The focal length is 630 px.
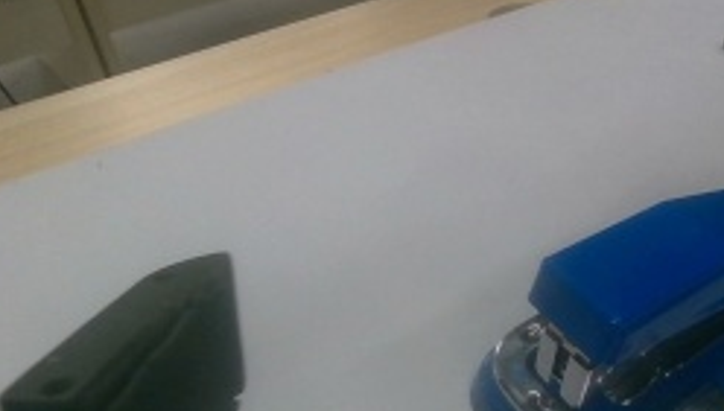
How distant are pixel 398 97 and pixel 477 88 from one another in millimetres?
38

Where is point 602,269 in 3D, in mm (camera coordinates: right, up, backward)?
(50, -13, -126)

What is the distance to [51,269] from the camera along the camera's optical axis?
224 millimetres

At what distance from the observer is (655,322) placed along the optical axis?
0.397 ft

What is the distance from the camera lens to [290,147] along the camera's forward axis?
26.9 centimetres

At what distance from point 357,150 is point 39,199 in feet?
0.395

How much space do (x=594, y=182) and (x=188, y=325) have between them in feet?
0.647

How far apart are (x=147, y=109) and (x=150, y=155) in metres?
0.076

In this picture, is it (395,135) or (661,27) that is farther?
(661,27)

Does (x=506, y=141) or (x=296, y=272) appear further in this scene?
(x=506, y=141)

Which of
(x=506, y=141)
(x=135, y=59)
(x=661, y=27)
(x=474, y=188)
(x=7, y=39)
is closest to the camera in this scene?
(x=474, y=188)

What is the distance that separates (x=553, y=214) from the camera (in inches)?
8.88

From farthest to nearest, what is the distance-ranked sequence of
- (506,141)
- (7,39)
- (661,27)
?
(7,39) → (661,27) → (506,141)

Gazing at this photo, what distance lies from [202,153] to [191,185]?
0.067ft

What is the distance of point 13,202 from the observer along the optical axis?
25.3cm

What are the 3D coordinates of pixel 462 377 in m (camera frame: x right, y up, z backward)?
(0.029, -0.049, -0.176)

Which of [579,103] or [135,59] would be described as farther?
[135,59]

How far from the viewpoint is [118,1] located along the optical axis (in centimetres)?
132.7

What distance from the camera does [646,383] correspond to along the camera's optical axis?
14.1 centimetres

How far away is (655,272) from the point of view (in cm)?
12.6

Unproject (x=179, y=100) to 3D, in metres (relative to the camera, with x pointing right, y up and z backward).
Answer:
(-0.092, 0.053, -0.343)

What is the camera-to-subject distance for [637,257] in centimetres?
12.9

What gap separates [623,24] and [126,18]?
3.978 ft
